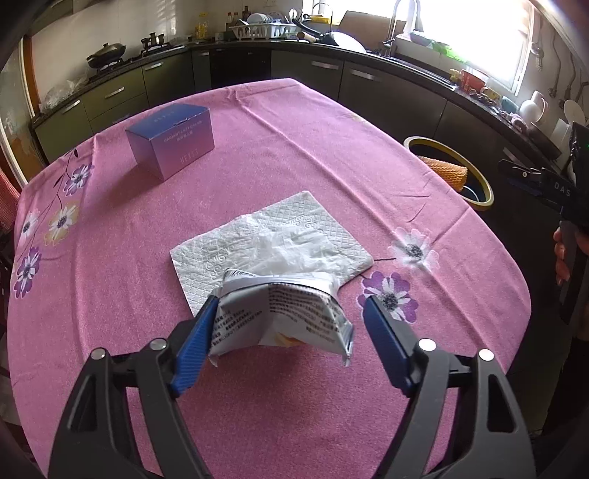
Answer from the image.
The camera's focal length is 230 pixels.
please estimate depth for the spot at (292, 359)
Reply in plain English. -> I'd say 12.1 centimeters.
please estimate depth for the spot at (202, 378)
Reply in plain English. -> I'd say 10.9 centimeters.
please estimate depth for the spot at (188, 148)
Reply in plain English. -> I'd say 21.2 centimeters.
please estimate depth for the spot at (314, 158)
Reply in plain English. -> I'd say 24.0 centimeters.
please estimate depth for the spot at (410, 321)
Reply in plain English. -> I'd say 13.7 centimeters.
